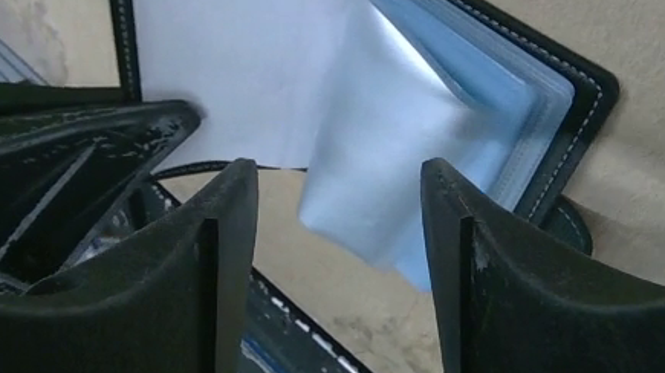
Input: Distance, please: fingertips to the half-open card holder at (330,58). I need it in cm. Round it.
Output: 6
